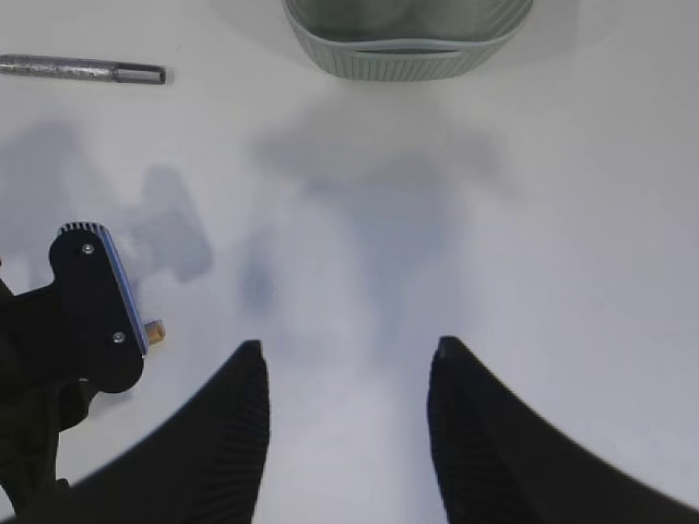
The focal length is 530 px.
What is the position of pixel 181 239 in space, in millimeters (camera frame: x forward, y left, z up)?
(387, 122, 1)

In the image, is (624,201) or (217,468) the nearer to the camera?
(217,468)

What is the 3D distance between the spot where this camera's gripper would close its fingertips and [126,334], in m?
0.146

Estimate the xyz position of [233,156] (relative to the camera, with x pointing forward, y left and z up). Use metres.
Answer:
(0.391, 0.086, 0.061)

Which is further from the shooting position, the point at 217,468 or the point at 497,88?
the point at 497,88

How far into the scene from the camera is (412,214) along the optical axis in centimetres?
38.9

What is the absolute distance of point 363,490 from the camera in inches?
14.81

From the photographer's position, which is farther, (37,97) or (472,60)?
(37,97)

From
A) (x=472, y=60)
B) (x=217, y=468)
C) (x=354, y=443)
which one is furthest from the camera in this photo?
(x=354, y=443)

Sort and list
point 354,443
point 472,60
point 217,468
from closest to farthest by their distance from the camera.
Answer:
point 217,468, point 472,60, point 354,443

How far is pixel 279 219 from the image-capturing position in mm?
388

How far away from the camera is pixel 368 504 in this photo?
37.6cm

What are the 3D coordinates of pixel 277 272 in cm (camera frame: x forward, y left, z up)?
(38.5, 5.3, -2.3)

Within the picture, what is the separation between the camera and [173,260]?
0.386 m

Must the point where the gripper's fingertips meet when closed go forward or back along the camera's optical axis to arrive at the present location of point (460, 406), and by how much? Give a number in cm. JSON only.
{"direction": "back", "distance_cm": 2.7}

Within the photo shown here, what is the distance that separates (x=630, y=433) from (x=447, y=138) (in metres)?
0.246

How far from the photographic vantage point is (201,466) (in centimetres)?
7.2

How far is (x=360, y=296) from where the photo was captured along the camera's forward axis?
1.261 ft

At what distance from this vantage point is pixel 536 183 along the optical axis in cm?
39.0

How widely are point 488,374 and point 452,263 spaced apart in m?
0.290

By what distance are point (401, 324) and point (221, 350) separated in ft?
0.425

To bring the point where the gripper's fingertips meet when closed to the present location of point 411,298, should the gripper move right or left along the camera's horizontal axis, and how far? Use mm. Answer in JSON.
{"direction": "right", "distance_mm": 44}

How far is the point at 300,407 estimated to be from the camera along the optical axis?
379 millimetres

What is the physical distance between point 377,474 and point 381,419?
0.122 feet

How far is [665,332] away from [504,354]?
0.116m

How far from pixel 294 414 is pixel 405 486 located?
0.092m

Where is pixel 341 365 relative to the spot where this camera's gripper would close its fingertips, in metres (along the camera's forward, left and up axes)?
(0.260, 0.006, -0.063)
